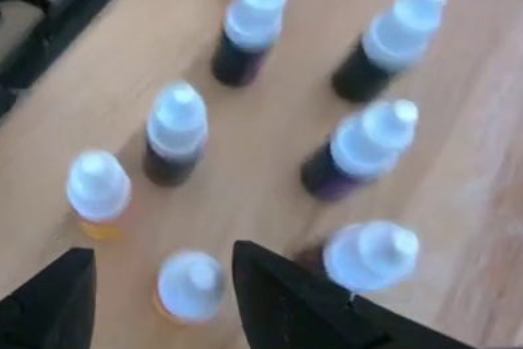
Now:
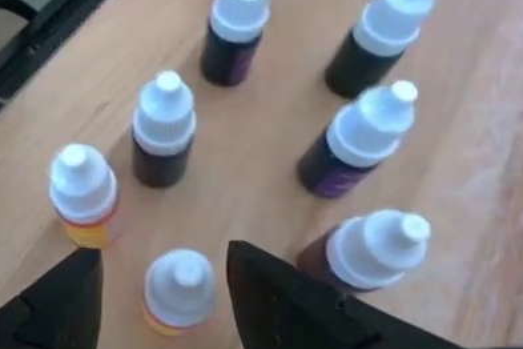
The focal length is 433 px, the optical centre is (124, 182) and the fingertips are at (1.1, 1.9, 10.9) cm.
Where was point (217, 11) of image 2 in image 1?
[232, 18]
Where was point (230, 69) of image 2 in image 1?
[241, 73]
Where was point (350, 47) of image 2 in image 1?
[359, 58]
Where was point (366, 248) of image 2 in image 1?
[359, 256]
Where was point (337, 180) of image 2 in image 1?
[338, 187]
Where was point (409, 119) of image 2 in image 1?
[408, 136]
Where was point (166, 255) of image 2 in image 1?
[175, 252]
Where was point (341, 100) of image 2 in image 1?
[346, 104]
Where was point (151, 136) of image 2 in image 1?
[164, 142]
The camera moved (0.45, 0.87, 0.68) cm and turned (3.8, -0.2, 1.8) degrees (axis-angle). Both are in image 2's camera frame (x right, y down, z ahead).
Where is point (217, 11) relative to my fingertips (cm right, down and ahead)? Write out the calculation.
Same point in image 1: (232, 18)
Lens distortion: small
With the camera's turn undone = (232, 18) rotated by (-3.8, 0.2, -1.8) degrees = (226, 47)
Parallax in y = 47 − 11 = 36 px
Pixels from centre = 47 − 182 = -135 px
Depth = (focal length × move down − pixels from centre × move ahead) / parallax = (433 × 0.87 − (-135) × 0.68) / 36 = (376.71 − (-91.8)) / 36 = 468.51 / 36 = 13.0 cm
Right of the camera = (x − centre x) × depth / focal length = (217 − 124) × 13.0 / 433 = 2.8 cm
Down from the camera = (y − centre y) × depth / focal length = (11 − 182) × 13.0 / 433 = -5.1 cm
Offset = (right, down, depth) − fingertips = (2.8, -5.1, 13.0) − (1.1, 1.9, 10.9) = (1.7, -7.0, 2.1) cm
Between the fingers? no
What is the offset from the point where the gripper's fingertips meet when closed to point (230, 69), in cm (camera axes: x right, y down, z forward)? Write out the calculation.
Same point in image 1: (241, 73)
Lens distortion: small
With the camera's turn undone = (241, 73) rotated by (-3.8, 0.2, -1.8) degrees = (238, 99)
Parallax in y = 99 − 69 = 30 px
Pixels from centre = 99 − 182 = -83 px
Depth = (focal length × move down − pixels from centre × move ahead) / parallax = (433 × 0.87 − (-83) × 0.68) / 30 = (376.71 − (-56.44)) / 30 = 433.15 / 30 = 14.4 cm
Right of the camera = (x − centre x) × depth / focal length = (230 − 124) × 14.4 / 433 = 3.5 cm
Down from the camera = (y − centre y) × depth / focal length = (69 − 182) × 14.4 / 433 = -3.8 cm
Offset = (right, down, depth) − fingertips = (3.5, -3.8, 14.4) − (1.1, 1.9, 10.9) = (2.4, -5.7, 3.5) cm
Between the fingers? no
